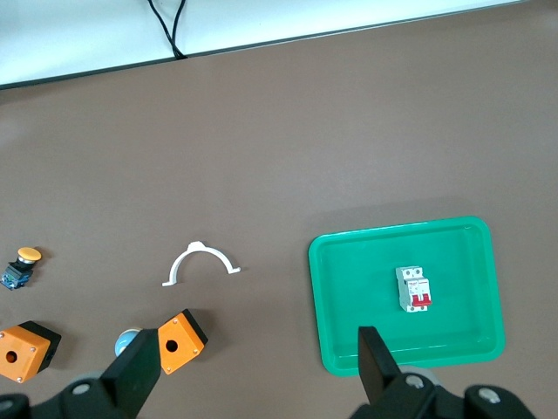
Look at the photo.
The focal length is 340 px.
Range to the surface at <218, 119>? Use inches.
26.1 in
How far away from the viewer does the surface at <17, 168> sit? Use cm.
68.0 cm
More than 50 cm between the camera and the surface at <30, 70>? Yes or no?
yes
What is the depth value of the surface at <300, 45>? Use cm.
65.9 cm
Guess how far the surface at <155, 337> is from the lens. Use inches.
5.8 in
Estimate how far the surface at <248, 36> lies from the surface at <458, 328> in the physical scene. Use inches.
27.4 in
